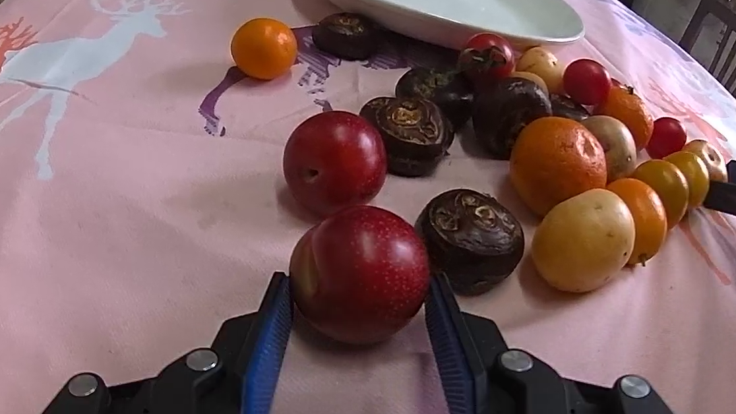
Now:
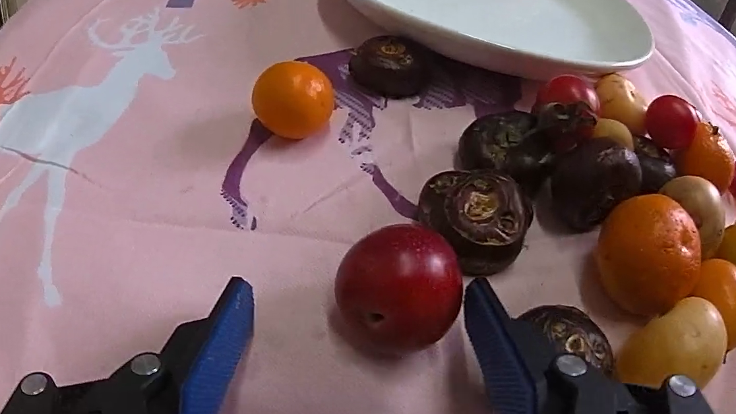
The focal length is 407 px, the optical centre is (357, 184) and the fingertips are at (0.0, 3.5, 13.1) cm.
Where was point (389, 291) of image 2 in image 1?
[324, 151]
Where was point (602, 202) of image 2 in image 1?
[515, 128]
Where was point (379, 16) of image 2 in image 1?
out of view
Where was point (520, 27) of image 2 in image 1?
[461, 8]
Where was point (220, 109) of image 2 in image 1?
[202, 59]
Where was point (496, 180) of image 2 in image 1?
[421, 101]
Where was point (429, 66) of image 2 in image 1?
[378, 38]
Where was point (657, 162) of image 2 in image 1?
[572, 111]
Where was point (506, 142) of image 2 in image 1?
[434, 84]
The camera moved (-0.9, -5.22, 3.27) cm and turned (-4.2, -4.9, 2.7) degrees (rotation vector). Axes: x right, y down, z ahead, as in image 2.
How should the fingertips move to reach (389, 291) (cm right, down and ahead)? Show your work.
Same point in image 1: (324, 151)
Lens distortion: small
Without the rotation = (324, 151) rotated by (4.2, 4.9, -2.7) degrees = (357, 122)
Parallax in y = 122 − 291 = -169 px
Pixels from centre = 122 − 184 = -62 px
Depth = (focal length × move down − pixels from centre × move ahead) ÷ parallax = (407 × (-5.22) − (-62) × 3.27) ÷ (-169) = (-2124.54 − (-202.74)) ÷ (-169) = -1921.8 ÷ (-169) = 11.4 cm
Right of the camera = (x − centre x) × depth ÷ focal length = (389 − 357) × 11.4 ÷ 407 = 0.9 cm
Down from the camera = (y − centre y) × depth ÷ focal length = (291 − 184) × 11.4 ÷ 407 = 3.0 cm
Offset = (right, down, depth) − fingertips = (0.9, 3.0, 11.4) − (0.0, 3.5, 13.1) = (0.9, -0.5, -1.7) cm
Is that point where the fingertips would close? yes
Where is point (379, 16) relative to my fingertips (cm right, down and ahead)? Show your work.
Same point in image 1: out of view, so can't triangulate
Depth by eye ≈ 21.4 cm
Right of the camera ≈ 1.2 cm
Down from the camera ≈ -9.4 cm
Offset = (right, down, depth) − fingertips = (1.2, -9.4, 21.4) − (0.0, 3.5, 13.1) = (1.2, -12.9, 8.3) cm
Is that point where the fingertips would close? no
